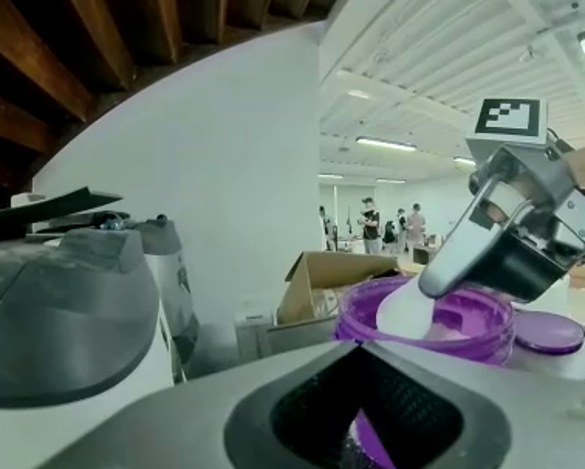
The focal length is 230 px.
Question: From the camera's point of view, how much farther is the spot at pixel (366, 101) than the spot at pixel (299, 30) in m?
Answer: 1.27 metres

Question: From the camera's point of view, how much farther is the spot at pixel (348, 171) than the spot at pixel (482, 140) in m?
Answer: 4.09 metres

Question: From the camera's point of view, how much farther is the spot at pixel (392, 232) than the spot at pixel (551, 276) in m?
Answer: 4.18 metres

